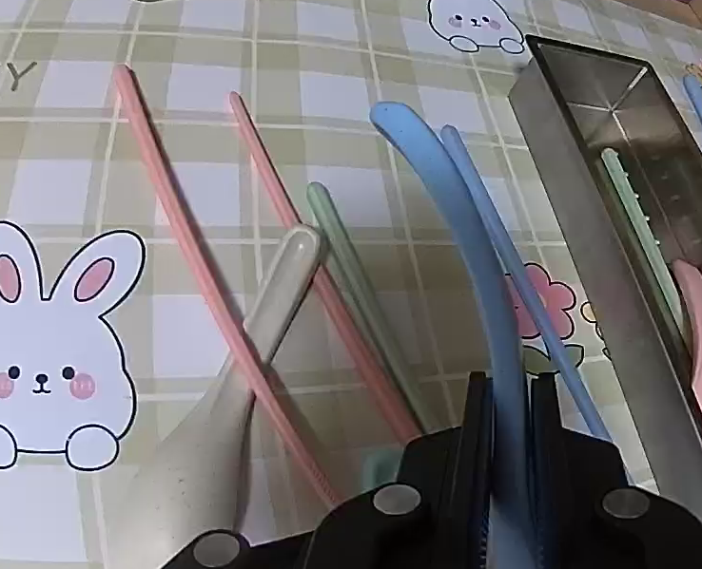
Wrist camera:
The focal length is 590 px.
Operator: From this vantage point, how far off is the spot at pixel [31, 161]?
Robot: 22.0cm or so.
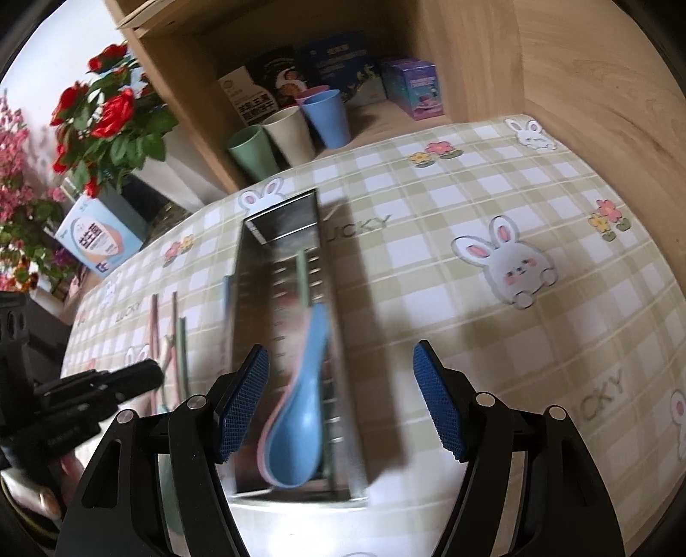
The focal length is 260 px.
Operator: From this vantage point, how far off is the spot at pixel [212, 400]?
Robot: 7.5cm or so.
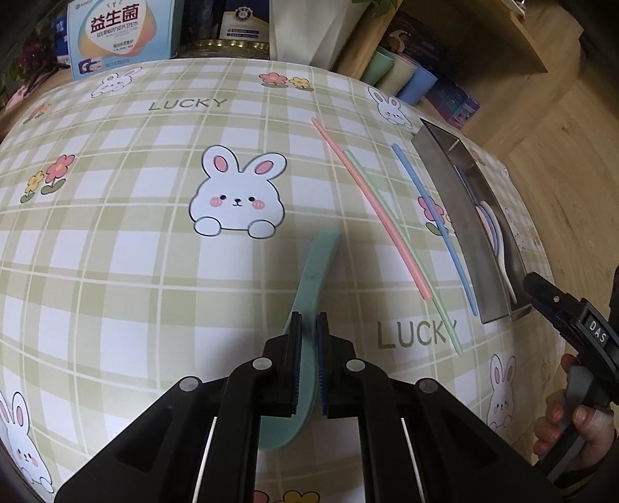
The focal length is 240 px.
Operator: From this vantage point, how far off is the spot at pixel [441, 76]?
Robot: 47.8cm or so.
